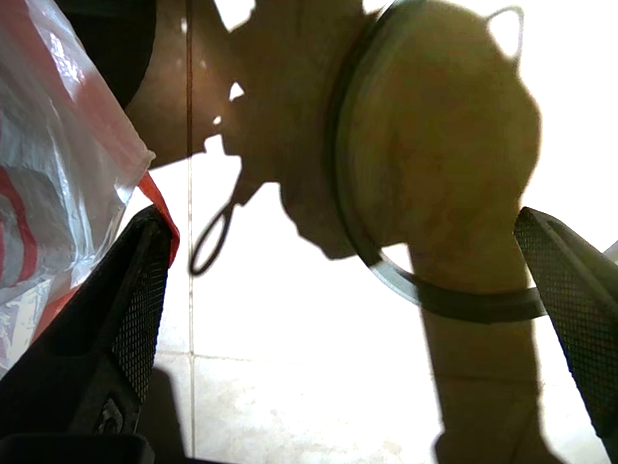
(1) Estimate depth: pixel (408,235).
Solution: About 0.325 metres
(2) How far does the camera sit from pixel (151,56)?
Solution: About 0.279 metres
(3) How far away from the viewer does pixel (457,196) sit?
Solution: About 0.313 metres
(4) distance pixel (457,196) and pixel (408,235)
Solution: About 0.045 metres
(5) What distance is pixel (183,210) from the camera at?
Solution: About 0.319 metres
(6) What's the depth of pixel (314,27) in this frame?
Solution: About 0.270 metres
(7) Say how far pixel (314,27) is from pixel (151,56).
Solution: About 0.105 metres
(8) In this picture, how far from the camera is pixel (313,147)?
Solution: About 0.300 metres
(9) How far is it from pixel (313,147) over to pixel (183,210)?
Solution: About 0.105 metres
